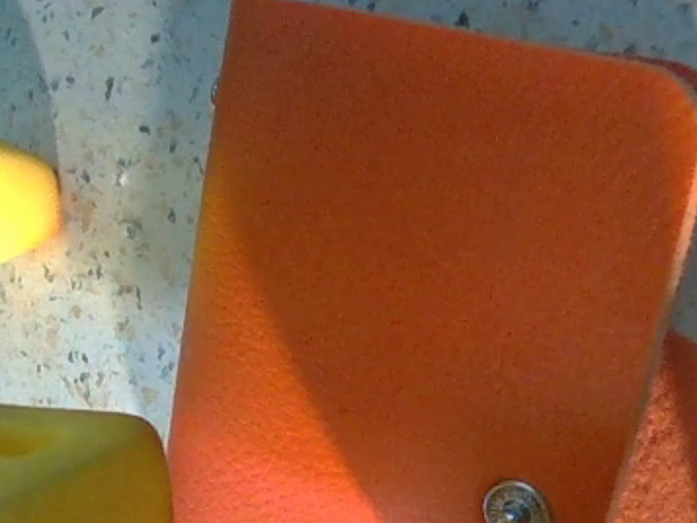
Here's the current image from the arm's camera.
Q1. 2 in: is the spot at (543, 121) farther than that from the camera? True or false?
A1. true

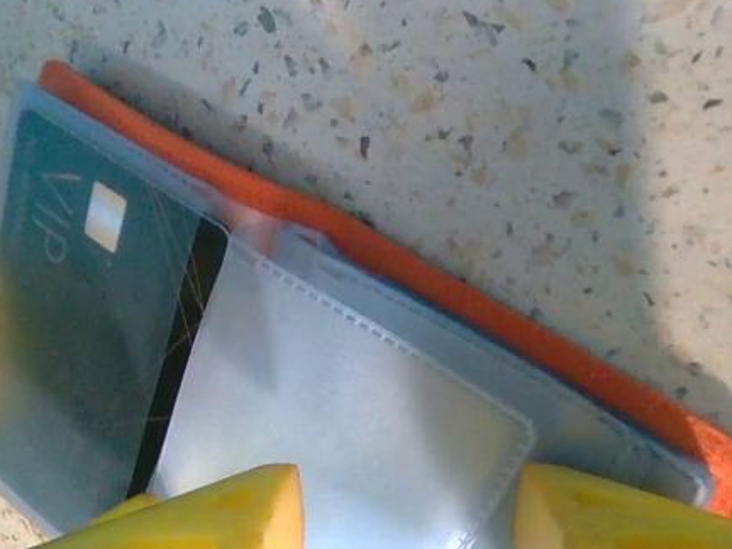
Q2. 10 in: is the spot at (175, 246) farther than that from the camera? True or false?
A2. false

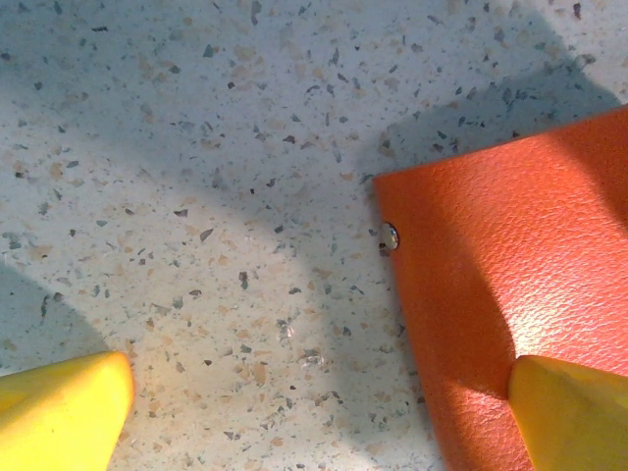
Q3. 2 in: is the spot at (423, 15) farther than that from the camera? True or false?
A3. true

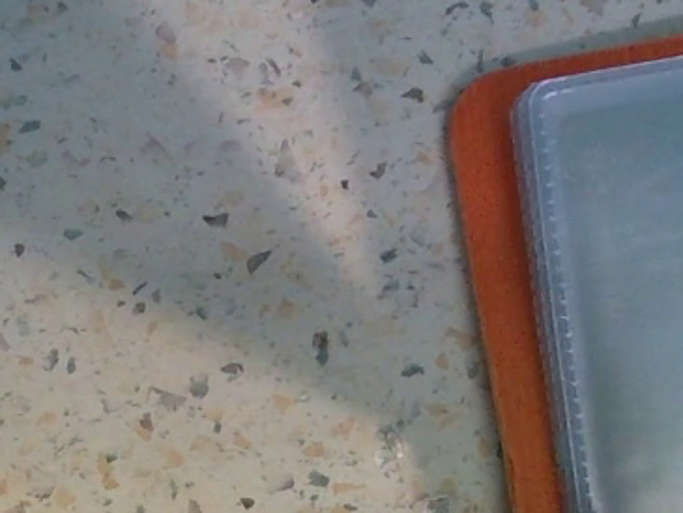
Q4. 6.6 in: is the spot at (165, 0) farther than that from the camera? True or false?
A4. false

